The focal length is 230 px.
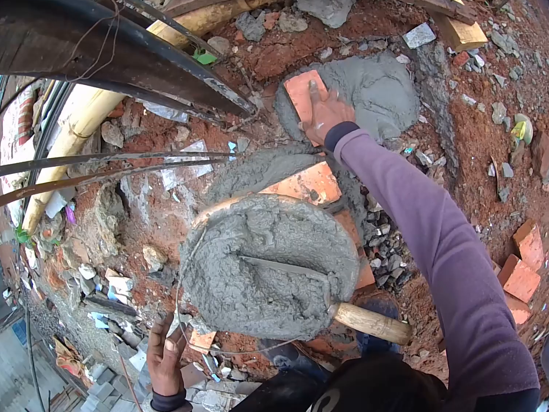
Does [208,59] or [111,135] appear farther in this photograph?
[111,135]

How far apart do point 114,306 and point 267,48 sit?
106.5 cm

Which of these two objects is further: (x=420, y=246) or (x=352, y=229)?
(x=352, y=229)

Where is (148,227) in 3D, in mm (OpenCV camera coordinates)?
(-428, 70, 679)

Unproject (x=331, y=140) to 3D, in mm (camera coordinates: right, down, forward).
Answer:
(94, -109, 357)

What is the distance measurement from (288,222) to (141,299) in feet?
2.60

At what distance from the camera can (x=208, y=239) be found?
1.015 ft

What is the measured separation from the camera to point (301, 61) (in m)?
0.46

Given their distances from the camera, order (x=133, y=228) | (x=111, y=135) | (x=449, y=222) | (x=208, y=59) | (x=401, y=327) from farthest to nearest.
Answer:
1. (x=133, y=228)
2. (x=111, y=135)
3. (x=208, y=59)
4. (x=401, y=327)
5. (x=449, y=222)

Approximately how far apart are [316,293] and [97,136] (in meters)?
0.64

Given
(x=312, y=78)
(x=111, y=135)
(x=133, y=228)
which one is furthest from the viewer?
(x=133, y=228)

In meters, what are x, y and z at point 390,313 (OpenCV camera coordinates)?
(0.253, 0.231, 0.402)

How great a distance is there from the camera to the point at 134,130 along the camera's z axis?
0.48m

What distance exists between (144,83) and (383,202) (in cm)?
32.0

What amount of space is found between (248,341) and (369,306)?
17.45 inches

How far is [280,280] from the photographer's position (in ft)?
1.12

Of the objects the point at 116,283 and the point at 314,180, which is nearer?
the point at 314,180

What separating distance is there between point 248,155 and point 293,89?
0.653 feet

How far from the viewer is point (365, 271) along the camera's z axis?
17.38 inches

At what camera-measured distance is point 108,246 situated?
2.008 feet

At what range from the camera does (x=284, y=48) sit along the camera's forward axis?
352 millimetres

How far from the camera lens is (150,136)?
55.2cm

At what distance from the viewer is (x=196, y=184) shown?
0.61 metres
